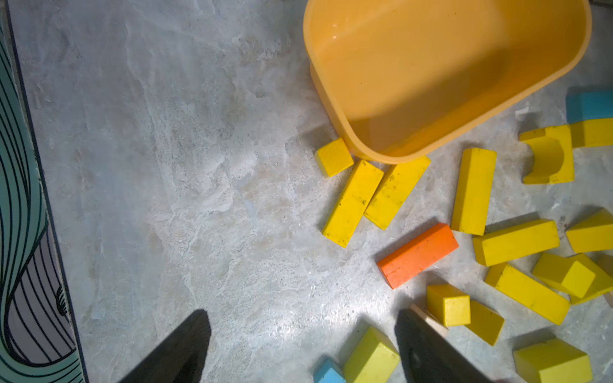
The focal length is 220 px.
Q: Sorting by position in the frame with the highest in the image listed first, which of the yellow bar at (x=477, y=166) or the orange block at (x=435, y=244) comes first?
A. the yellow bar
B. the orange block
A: A
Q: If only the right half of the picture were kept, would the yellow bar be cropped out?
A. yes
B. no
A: B
